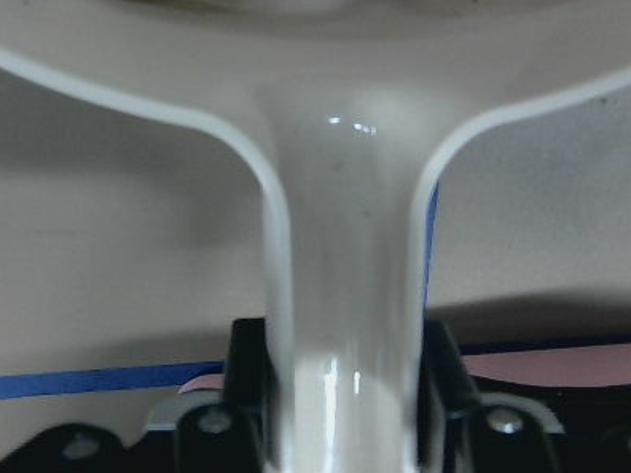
Operator: Is the gap between the camera and point (556, 48) smaller than 400mm?
Robot: yes
Operator: how far apart point (513, 373) and point (474, 285)
Robot: I'd say 35mm.
Operator: Which of point (32, 75) and point (474, 285) is at the front, depth-wise?
Robot: Closer: point (32, 75)
Operator: distance camera point (341, 171)
Robot: The depth is 147mm.
Operator: I'd like the distance from the camera to point (513, 373).
Robot: Close to 270mm.
Operator: What is the distance between point (32, 75) and point (136, 51), measured point to point?
Robot: Looks like 28mm.
Operator: How far off is point (341, 171) from point (129, 7)?
Robot: The distance is about 66mm.
Operator: Please report the distance between the lens and point (129, 7).
Robot: Approximately 168mm.
